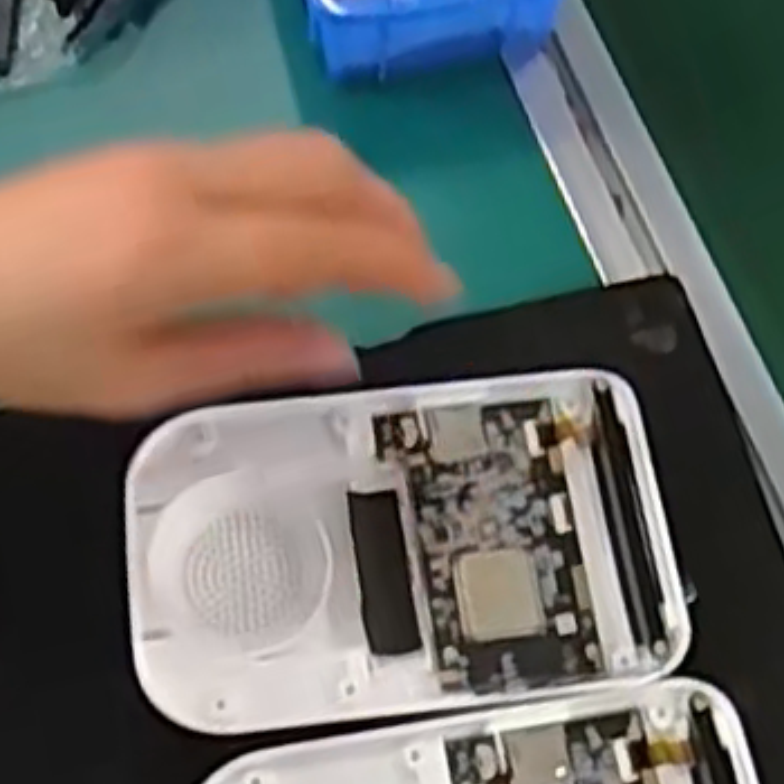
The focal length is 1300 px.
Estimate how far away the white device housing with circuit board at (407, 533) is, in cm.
38.2
